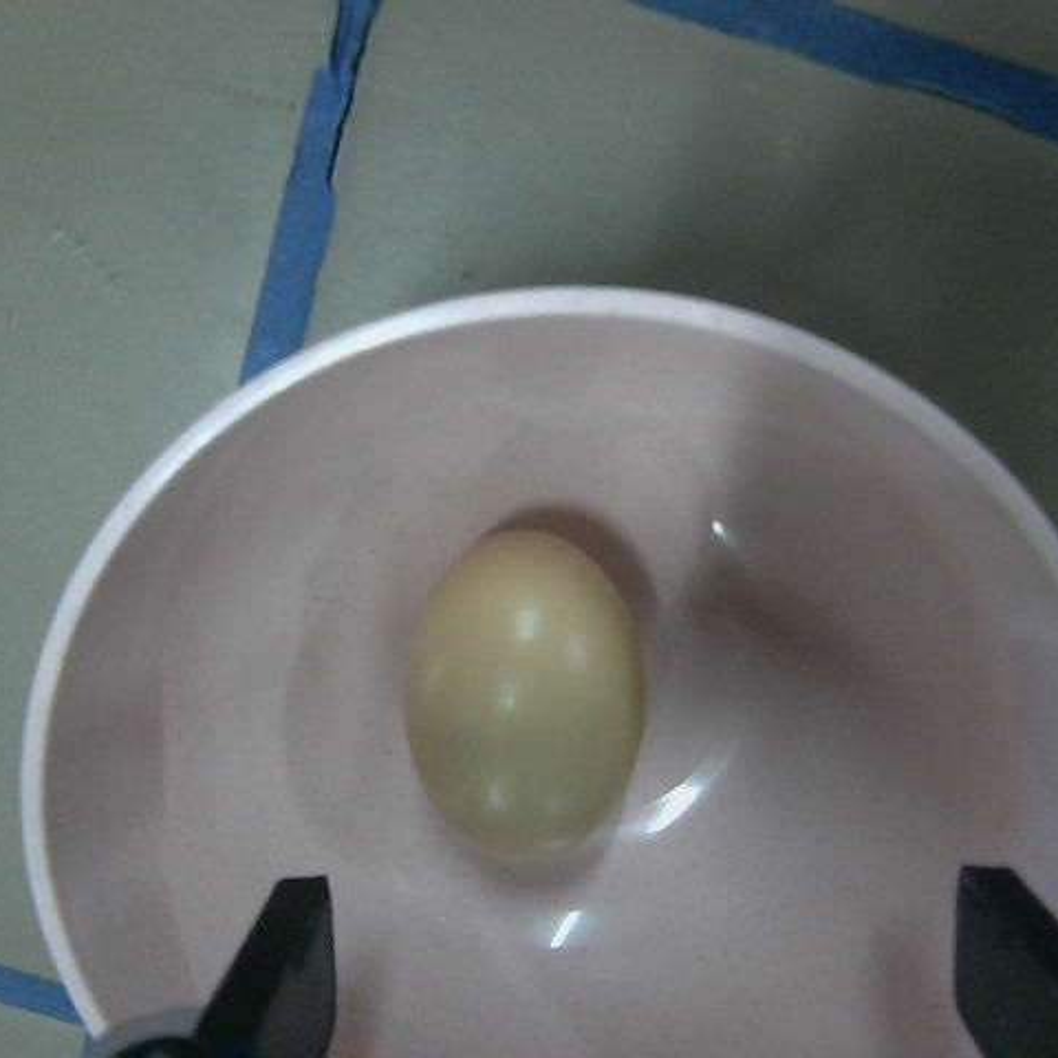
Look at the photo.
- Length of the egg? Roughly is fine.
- 57 millimetres
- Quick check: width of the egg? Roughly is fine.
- 41 millimetres
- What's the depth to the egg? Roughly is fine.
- 168 millimetres
